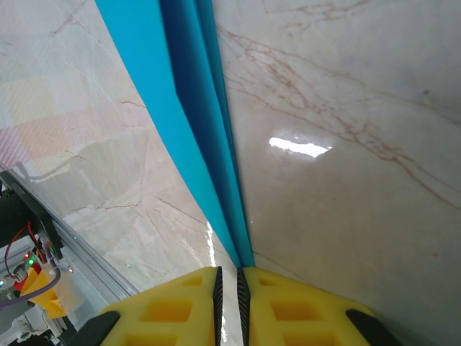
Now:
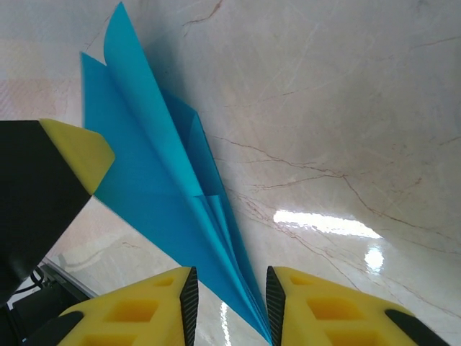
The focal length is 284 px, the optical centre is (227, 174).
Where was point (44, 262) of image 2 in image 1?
[4, 168]
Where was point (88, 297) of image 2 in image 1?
[49, 214]
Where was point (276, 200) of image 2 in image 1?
[364, 51]
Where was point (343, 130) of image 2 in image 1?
out of view
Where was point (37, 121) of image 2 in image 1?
moved
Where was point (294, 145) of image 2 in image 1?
out of view
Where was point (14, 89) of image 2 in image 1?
out of view
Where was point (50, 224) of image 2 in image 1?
moved
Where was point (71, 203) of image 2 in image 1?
moved
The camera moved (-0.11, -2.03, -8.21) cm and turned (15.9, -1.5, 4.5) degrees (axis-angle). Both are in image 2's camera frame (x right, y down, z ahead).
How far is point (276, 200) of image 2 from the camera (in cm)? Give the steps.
Same point in image 1: (364, 51)
Lens distortion: small
Without the rotation = (364, 51) rotated by (-15.9, 1.5, -4.5) degrees = (355, 126)
Disparity in x = 355 - 276 = 79 px
Pixels from centre = 355 - 227 = 128 px
Depth = (focal length * move right - pixels from centre * move ahead) / disparity = (284 * (-0.11) - 128 * (-8.21)) / 79 = (-31.24 - (-1050.88)) / 79 = 1019.64 / 79 = 12.9 cm
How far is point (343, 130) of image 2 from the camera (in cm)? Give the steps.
Same point in image 1: out of view, so can't triangulate
Depth ~ 10.1 cm
